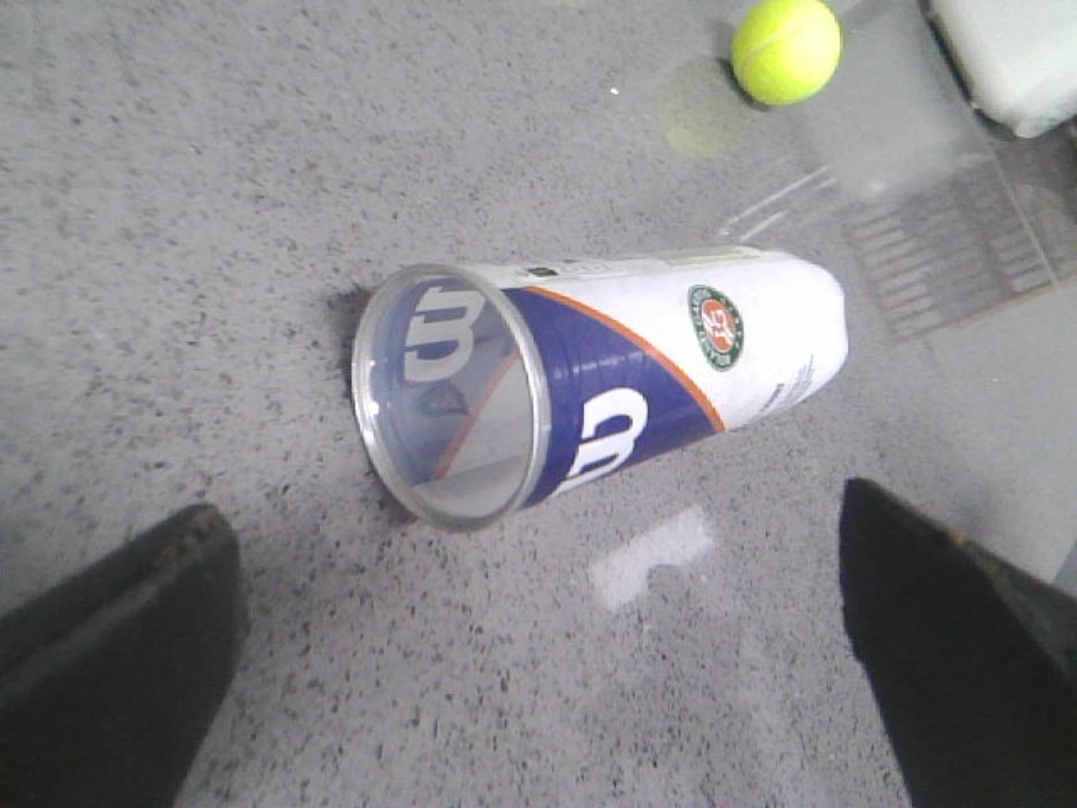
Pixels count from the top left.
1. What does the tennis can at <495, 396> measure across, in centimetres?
7cm
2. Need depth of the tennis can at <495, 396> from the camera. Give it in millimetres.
293mm
